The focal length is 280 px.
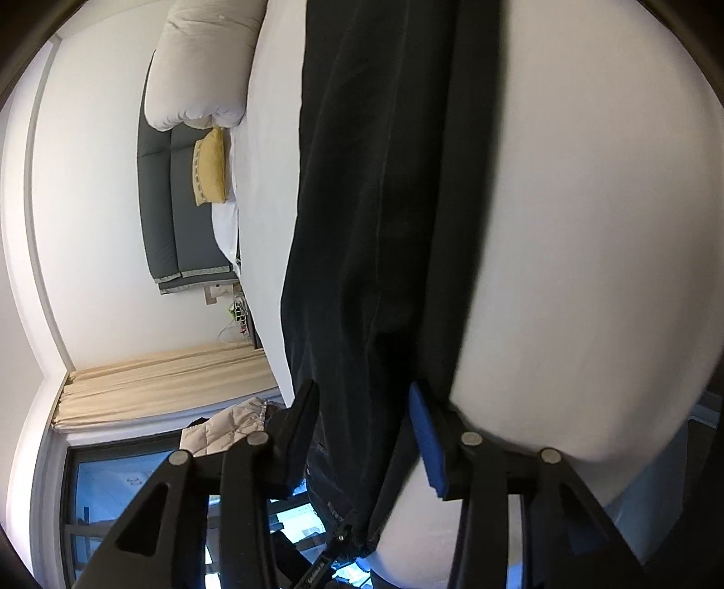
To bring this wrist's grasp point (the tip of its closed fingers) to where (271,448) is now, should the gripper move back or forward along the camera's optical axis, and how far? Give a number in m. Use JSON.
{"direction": "back", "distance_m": 0.054}

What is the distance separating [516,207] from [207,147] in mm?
1493

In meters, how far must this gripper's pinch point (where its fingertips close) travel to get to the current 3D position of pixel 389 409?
0.02

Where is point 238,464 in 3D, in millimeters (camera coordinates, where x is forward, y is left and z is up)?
(63, 34, -42)

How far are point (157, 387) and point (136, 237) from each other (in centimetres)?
104.5

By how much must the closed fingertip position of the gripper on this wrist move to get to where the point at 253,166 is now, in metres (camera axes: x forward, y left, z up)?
(0.477, 0.283, 0.413)

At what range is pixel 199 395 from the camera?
4.963 feet

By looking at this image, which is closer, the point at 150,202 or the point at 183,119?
the point at 183,119

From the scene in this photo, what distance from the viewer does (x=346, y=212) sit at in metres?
0.16

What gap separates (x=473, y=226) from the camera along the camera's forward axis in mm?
87

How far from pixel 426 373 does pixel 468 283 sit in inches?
1.82

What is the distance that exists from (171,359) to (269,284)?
1.78 meters

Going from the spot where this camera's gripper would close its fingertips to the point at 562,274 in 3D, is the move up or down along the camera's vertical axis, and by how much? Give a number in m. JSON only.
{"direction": "up", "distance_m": 0.047}

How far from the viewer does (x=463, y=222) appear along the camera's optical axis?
3.46 inches

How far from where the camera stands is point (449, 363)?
0.11 metres

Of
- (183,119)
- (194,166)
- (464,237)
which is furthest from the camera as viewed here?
(194,166)

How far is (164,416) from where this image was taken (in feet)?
4.33

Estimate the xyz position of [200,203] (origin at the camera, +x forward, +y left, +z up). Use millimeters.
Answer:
(1274, 910, 613)

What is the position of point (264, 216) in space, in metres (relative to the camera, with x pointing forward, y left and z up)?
(0.497, 0.191, 0.189)

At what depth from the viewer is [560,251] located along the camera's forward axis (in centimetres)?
6.2

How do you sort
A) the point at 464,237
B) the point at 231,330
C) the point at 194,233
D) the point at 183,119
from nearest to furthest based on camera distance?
1. the point at 464,237
2. the point at 183,119
3. the point at 194,233
4. the point at 231,330

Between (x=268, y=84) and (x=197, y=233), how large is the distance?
1.46 meters

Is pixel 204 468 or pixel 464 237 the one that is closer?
pixel 204 468

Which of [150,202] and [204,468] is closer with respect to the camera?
[204,468]

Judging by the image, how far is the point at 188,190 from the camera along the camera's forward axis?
1.37 meters

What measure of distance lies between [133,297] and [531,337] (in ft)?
7.50

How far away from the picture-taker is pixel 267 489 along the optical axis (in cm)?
6.4
